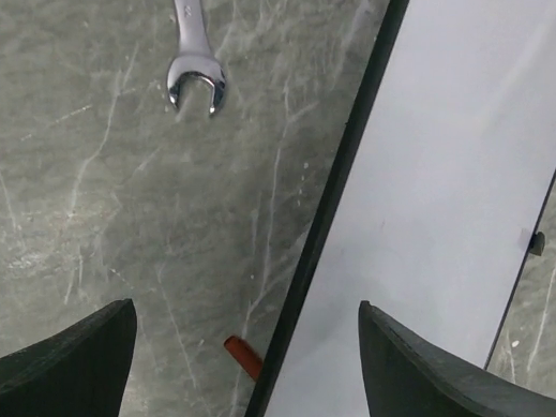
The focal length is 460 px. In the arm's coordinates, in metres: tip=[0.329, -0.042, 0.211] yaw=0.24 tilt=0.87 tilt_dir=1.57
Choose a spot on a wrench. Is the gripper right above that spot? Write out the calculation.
Wrench: pixel (195, 63)
Going straight down, the gripper lands at: (182, 269)
Gap right in the picture ≈ 0.006 m
Gap up in the picture ≈ 0.147 m
Picture right, in the arm's axes = (cos(yaw), sin(yaw)) = (cos(0.24), sin(0.24)) = (0.971, 0.238)
Picture up, in the arm's axes = (-sin(yaw), cos(yaw)) = (-0.238, 0.971)
Move = gap right · picture right + gap up · picture up = 0.006 · (0.971, 0.238) + 0.147 · (-0.238, 0.971) = (-0.029, 0.144) m
Goal = tip + move = (0.329, -0.042) + (-0.029, 0.144) = (0.300, 0.102) m
Length of the move = √((-0.029)² + 0.144²) = 0.147 m
Lined up (within 0.02 m)? 0.147 ≥ 0.02, so no
